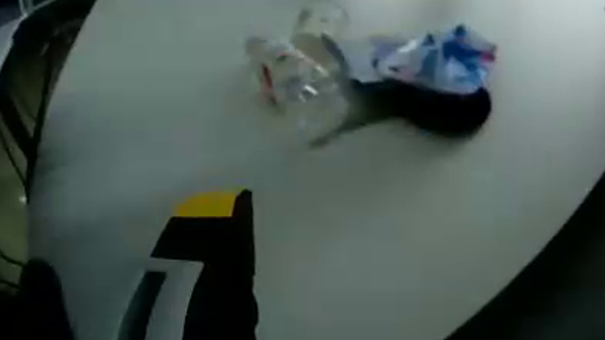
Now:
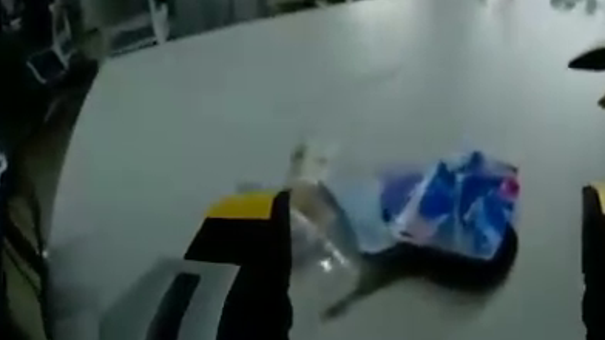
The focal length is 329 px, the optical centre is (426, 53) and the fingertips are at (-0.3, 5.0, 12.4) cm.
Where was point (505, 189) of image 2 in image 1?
[483, 57]
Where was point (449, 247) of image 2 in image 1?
[429, 84]
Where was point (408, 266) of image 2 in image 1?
[392, 107]
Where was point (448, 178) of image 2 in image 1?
[433, 43]
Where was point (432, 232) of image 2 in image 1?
[417, 71]
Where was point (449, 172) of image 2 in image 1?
[435, 39]
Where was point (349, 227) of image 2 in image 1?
[344, 61]
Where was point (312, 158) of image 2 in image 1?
[316, 17]
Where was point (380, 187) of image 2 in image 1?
[372, 48]
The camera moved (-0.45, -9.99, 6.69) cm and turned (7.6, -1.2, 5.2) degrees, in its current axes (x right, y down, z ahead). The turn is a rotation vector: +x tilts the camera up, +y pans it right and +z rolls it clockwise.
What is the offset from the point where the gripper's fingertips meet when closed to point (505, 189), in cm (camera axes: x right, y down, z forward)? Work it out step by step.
In image 1: (483, 57)
Lens distortion: too large to triangulate
Depth ≈ 33.9 cm
Right of the camera ≈ 8.8 cm
Down from the camera ≈ 15.2 cm
Offset = (right, down, depth) - fingertips = (8.8, 15.2, 33.9) - (-0.3, 5.0, 12.4) = (9.1, 10.2, 21.5) cm
Is that point where the fingertips would close? no
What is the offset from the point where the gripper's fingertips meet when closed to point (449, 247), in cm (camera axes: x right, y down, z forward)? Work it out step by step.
In image 1: (429, 84)
Lens distortion: too large to triangulate
Depth ≈ 25.2 cm
Right of the camera ≈ 2.0 cm
Down from the camera ≈ 16.9 cm
Offset = (right, down, depth) - fingertips = (2.0, 16.9, 25.2) - (-0.3, 5.0, 12.4) = (2.3, 11.9, 12.8) cm
Is that point where the fingertips would close? no
